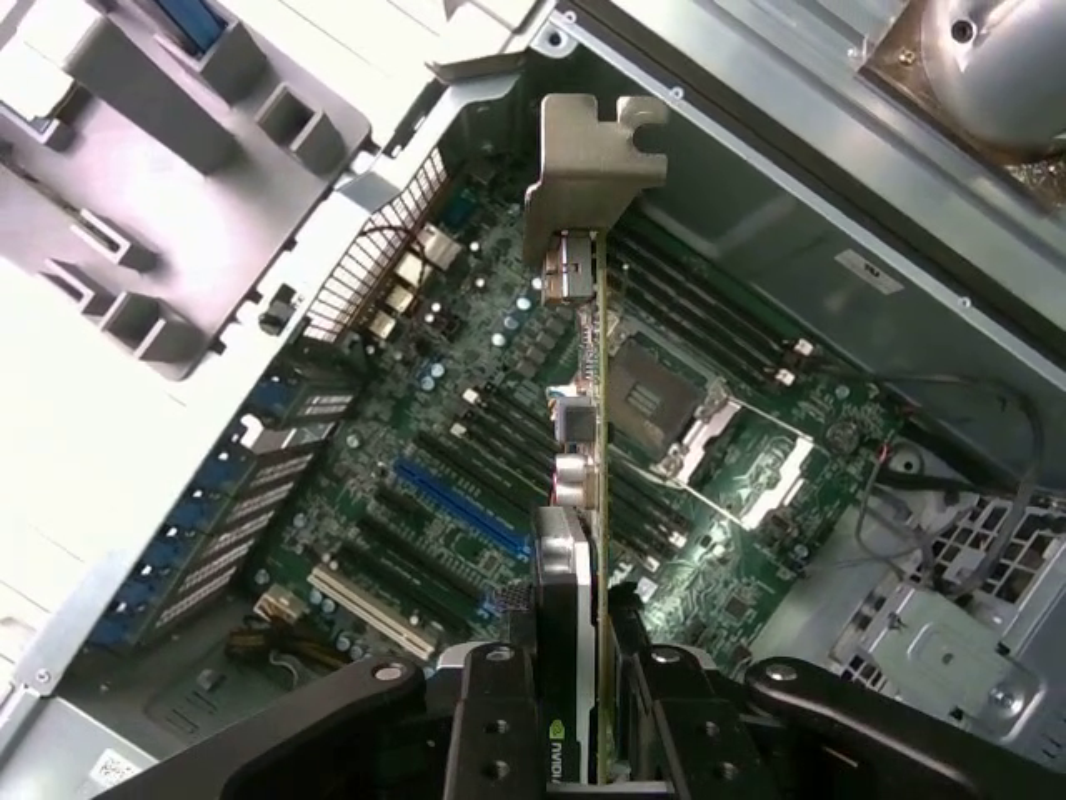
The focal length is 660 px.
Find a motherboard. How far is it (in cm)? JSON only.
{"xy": [742, 450], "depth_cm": 40.0}
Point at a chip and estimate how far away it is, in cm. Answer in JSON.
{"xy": [653, 400], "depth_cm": 39.7}
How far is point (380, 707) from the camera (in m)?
0.095
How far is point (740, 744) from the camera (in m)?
0.084
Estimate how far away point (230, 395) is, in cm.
24.7
